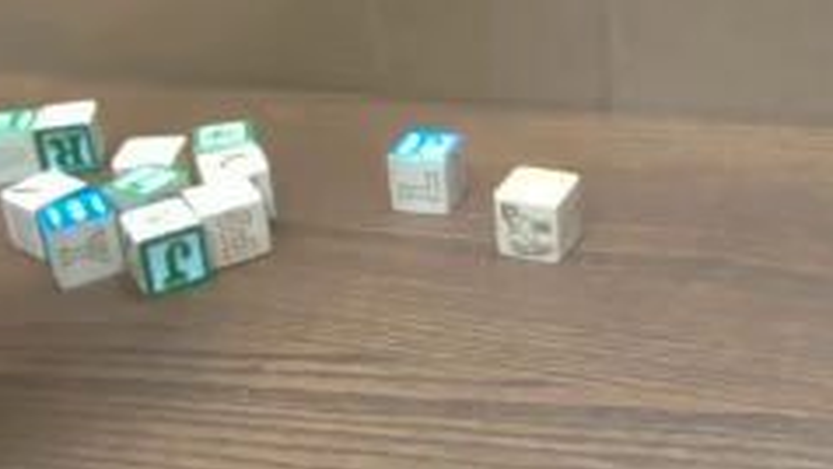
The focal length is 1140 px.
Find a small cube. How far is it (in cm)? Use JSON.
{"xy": [537, 197], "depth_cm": 49.2}
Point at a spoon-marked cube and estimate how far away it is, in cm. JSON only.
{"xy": [166, 236], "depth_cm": 49.4}
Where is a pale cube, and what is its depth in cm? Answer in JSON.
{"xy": [229, 201], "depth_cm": 51.3}
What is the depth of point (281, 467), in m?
0.392
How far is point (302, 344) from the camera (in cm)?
45.8
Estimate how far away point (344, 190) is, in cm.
58.3
